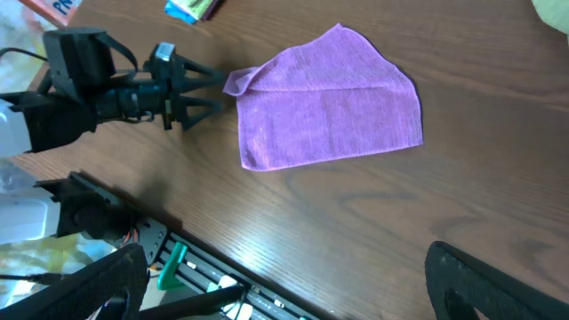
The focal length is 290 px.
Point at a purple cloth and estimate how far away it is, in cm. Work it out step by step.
Location: (329, 108)
Endpoints: (238, 112), (407, 79)
Apparent size = sqrt((407 - 238)^2 + (112 - 79)^2) = 172 px
True size ≈ 29.6 cm
Distance = focal length * true size / apparent size = 290 * 29.6 / 172 = 49.9 cm
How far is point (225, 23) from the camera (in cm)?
61.8
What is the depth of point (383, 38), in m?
0.49
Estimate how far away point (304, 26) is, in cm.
55.3
